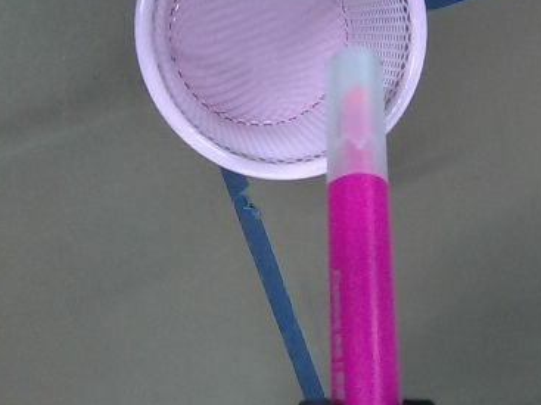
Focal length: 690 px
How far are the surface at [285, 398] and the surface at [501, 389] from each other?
11.7 cm
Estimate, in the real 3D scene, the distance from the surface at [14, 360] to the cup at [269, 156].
17.8 cm
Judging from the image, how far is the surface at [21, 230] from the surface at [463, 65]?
21.6 cm
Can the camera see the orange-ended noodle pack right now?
no
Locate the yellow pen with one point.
not visible
